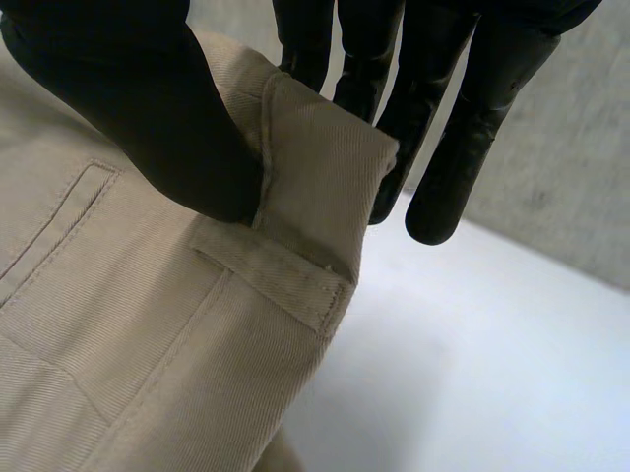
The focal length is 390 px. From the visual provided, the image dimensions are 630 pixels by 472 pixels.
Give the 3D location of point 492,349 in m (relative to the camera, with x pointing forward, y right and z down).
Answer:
(0.423, 0.198, 0.128)

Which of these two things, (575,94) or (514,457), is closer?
(514,457)

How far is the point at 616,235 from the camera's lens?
50.8 cm

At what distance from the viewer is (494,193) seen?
57.8 centimetres

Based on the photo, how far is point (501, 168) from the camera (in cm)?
56.4

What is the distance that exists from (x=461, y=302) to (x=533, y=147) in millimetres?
248

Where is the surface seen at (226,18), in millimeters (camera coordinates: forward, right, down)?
(768, -169, -429)

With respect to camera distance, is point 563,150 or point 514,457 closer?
point 514,457

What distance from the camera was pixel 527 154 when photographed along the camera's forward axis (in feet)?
1.777

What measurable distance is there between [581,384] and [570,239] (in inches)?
8.78

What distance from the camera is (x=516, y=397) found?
0.381m

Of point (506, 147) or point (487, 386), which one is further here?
point (506, 147)

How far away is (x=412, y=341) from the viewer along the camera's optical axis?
42.2cm

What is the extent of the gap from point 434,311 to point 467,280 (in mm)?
77

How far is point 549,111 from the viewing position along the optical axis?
1.686 ft

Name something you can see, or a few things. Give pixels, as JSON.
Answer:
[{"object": "waistband", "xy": [326, 168]}]

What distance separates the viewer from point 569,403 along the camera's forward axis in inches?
14.92

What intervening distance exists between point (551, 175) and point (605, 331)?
21.2 centimetres
